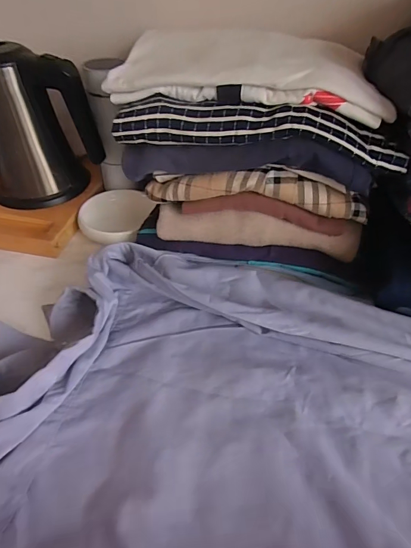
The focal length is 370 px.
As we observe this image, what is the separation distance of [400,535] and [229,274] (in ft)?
0.940

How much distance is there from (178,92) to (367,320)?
317 millimetres

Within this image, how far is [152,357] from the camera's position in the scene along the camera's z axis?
0.405 m

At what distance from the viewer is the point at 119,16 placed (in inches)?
36.15

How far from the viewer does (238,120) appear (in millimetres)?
375

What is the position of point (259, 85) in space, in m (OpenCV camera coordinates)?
(0.053, -0.186, 0.370)

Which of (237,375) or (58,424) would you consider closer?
(58,424)

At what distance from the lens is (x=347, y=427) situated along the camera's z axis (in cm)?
35.6

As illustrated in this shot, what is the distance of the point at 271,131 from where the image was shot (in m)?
0.368

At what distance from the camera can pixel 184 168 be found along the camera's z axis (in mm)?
417

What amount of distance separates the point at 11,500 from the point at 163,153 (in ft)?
1.170

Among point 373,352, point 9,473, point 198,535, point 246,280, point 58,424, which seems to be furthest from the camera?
point 246,280

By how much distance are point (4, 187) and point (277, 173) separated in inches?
16.62

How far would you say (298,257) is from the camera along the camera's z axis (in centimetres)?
47.1

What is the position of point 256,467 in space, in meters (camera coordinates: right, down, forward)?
(0.045, 0.169, 0.328)

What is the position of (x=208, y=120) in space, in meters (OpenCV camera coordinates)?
(0.003, -0.155, 0.379)

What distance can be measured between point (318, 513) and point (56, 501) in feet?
0.705

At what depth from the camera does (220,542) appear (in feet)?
0.933

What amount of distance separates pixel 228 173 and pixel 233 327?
174 millimetres

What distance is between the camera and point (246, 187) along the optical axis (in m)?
0.408

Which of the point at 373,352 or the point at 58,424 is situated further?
the point at 373,352

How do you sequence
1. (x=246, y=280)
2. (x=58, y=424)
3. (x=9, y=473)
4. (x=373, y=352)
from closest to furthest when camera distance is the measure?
1. (x=9, y=473)
2. (x=58, y=424)
3. (x=373, y=352)
4. (x=246, y=280)

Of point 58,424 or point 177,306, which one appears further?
point 177,306
